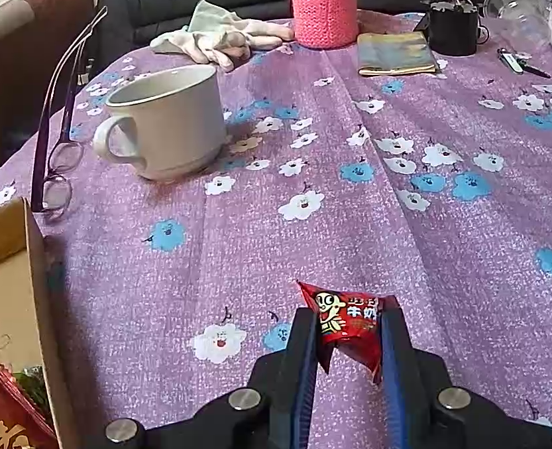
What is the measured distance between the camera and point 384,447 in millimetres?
136

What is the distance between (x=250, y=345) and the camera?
7.24 inches

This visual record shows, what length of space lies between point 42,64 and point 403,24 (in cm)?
138.9

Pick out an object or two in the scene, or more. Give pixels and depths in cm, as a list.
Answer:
- cloth (213, 38): 45.2 cm
- purple flowered tablecloth (419, 137): 27.4 cm
- white mug (167, 121): 25.8 cm
- black cup (452, 28): 38.1 cm
- small red snack packet (349, 321): 11.3 cm

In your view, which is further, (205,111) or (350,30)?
(350,30)

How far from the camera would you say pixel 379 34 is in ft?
1.45

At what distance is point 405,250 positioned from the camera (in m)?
0.20

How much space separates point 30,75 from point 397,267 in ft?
5.04

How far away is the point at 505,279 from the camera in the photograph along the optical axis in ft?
0.57

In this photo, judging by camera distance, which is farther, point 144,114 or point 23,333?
point 144,114

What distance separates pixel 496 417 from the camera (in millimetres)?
66

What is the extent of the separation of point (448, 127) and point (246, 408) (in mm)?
272

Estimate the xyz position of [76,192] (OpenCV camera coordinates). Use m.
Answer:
(-0.166, -0.024, 0.307)

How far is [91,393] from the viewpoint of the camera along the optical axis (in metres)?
0.18

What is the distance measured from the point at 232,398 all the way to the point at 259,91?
0.34 metres

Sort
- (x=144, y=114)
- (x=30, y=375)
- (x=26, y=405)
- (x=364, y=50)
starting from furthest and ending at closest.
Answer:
1. (x=364, y=50)
2. (x=144, y=114)
3. (x=30, y=375)
4. (x=26, y=405)

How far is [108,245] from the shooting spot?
255 mm

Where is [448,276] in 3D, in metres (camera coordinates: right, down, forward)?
(0.083, 0.026, 0.184)
